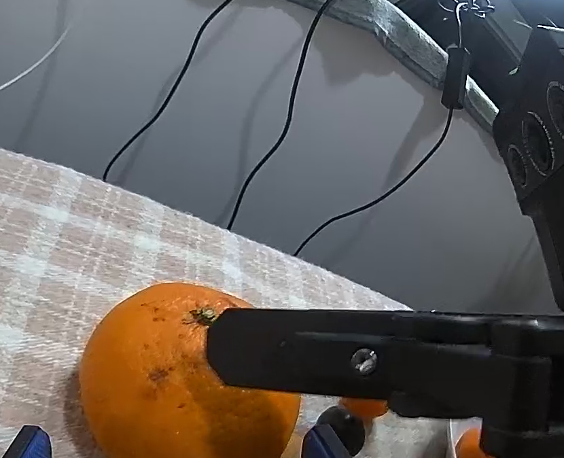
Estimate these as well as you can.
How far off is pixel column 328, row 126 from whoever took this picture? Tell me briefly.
Looks like 42.8 cm.
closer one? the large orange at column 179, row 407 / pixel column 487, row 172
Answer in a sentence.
The large orange at column 179, row 407 is closer.
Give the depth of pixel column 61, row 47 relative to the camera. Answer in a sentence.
I'd estimate 31.9 cm.
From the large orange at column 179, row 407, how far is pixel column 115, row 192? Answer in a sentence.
It's about 15.2 cm.
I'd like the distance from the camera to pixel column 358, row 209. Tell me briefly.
Approximately 49.9 cm.
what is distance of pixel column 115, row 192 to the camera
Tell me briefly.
Estimated at 21.8 cm.
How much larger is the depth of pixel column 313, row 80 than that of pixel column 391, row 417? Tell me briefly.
About 16.8 cm further away.
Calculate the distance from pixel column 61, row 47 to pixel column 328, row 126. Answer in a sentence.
It's about 26.8 cm.
